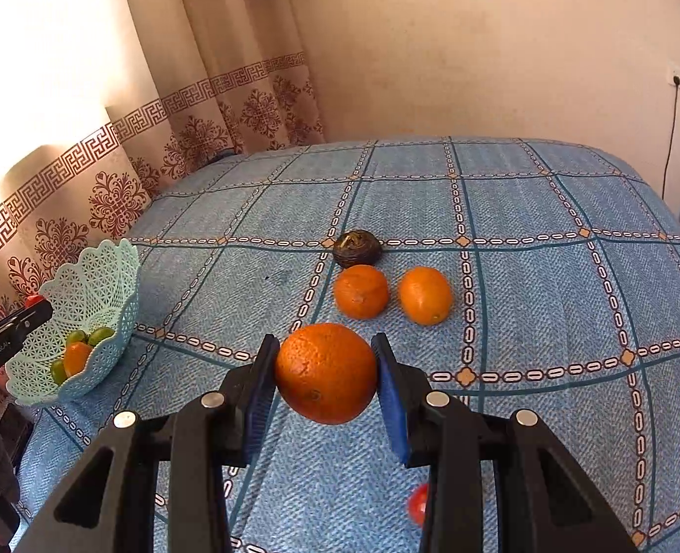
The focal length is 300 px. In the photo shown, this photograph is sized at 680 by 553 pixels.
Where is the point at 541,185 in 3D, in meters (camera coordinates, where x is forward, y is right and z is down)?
(0.287, 0.237, -0.103)

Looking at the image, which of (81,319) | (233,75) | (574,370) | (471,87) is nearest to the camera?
(574,370)

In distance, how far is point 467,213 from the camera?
0.912 ft

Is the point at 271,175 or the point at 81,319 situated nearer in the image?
the point at 81,319

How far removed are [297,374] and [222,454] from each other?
0.131ft

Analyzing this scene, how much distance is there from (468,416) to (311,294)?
0.624ft

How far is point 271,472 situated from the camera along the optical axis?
0.15 m

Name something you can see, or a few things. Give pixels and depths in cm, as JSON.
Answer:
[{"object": "blue checked bedspread", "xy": [550, 284], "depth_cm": 19.7}, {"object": "large orange", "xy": [325, 374], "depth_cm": 9.6}, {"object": "plain wall", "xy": [500, 39], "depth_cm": 65.1}, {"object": "small red tomato", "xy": [417, 504], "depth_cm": 11.1}, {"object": "dark brown fruit", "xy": [357, 248], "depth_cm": 24.9}, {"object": "basket", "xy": [96, 293], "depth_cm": 28.2}]

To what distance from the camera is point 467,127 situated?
0.91m

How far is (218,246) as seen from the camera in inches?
12.63

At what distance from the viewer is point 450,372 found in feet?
0.57

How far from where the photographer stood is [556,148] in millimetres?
350

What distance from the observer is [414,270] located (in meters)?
0.21

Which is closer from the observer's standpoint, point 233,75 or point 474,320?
point 474,320

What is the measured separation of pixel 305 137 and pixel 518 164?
902 mm

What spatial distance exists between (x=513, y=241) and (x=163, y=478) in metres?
0.33

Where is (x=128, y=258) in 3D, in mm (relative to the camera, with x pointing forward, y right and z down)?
(271, -228, -18)

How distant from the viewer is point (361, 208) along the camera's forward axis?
320 mm
